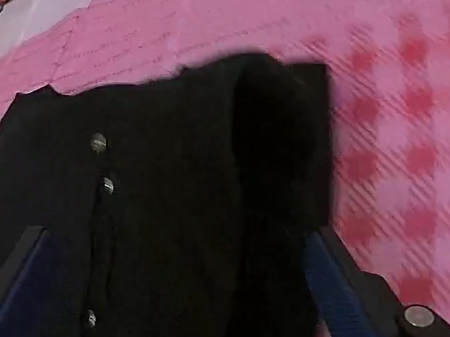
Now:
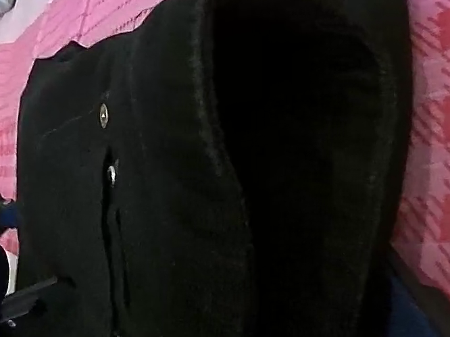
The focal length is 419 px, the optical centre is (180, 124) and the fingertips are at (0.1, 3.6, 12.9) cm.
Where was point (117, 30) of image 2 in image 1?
[91, 84]
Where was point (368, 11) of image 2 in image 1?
[313, 97]
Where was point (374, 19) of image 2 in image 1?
[316, 103]
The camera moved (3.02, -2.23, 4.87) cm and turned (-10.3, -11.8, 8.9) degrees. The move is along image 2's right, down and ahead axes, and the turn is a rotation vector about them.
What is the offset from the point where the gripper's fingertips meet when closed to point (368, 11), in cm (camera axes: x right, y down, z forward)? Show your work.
Match in image 1: (313, 97)
Lens distortion: too large to triangulate
Depth by eye ≈ 11.3 cm
Right of the camera ≈ 5.6 cm
Down from the camera ≈ -3.4 cm
Offset = (right, down, depth) - fingertips = (5.6, -3.4, 11.3) - (0.1, 3.6, 12.9) = (5.5, -7.0, -1.6) cm
Would the fingertips close on that exact spot? no
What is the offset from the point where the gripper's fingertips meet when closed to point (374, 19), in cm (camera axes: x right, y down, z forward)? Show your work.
Match in image 1: (316, 103)
Lens distortion: too large to triangulate
Depth by eye ≈ 11.1 cm
Right of the camera ≈ 5.7 cm
Down from the camera ≈ -3.1 cm
Offset = (right, down, depth) - fingertips = (5.7, -3.1, 11.1) - (0.1, 3.6, 12.9) = (5.6, -6.7, -1.8) cm
Would the fingertips close on that exact spot? no
